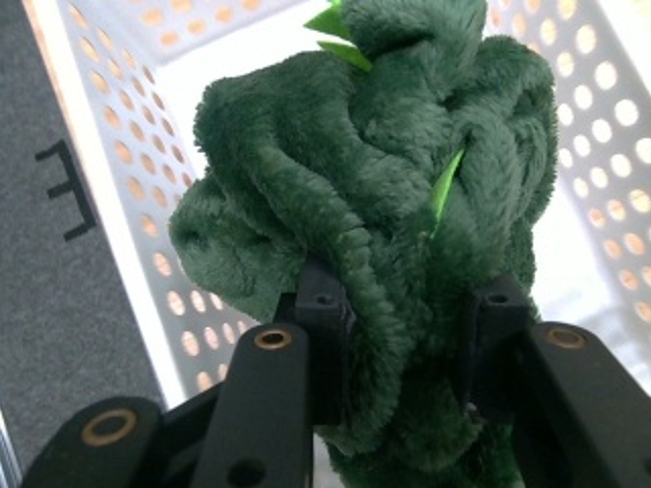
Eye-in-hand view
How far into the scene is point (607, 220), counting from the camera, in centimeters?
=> About 17 centimeters from the camera.
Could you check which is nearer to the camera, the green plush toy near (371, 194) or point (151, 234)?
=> the green plush toy near (371, 194)
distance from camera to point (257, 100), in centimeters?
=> 8 centimeters or so.
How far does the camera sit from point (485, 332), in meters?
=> Depth: 0.07 meters.
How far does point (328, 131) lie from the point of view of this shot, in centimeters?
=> About 8 centimeters from the camera.
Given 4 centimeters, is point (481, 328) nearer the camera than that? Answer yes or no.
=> no
